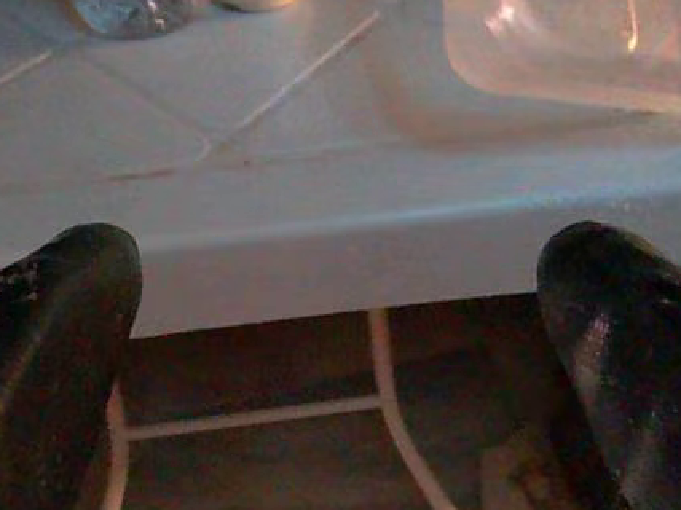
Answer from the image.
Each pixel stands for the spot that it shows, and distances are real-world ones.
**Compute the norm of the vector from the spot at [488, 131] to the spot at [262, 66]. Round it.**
About 4 in.

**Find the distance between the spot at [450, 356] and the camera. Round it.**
Approximately 38 in.

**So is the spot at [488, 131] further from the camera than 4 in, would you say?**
yep

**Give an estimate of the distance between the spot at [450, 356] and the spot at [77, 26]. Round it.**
Estimated: 31 in.

